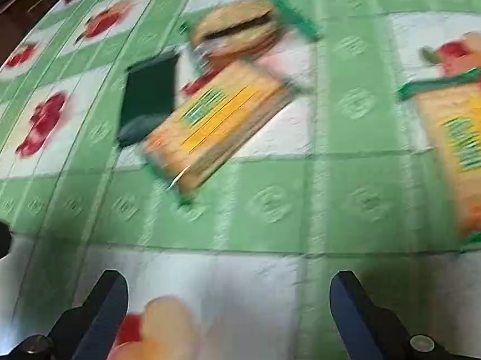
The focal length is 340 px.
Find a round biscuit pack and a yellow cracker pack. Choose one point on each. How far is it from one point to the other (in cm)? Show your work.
Round biscuit pack: pixel (238, 29), depth ≈ 24.6 cm
Yellow cracker pack: pixel (216, 126), depth ≈ 19.9 cm
Difference in the image plane ≈ 8.7 cm
Depth difference = 24.6 − 19.9 = 4.7 cm
Total distance = √(difference in the image plane² + depth difference²) = √(8.7² + 4.7²) = 9.9 cm
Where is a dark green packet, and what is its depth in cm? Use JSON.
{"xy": [149, 93], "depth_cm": 26.2}
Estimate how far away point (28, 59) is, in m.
0.46
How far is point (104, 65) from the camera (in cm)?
33.1
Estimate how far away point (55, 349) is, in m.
0.07
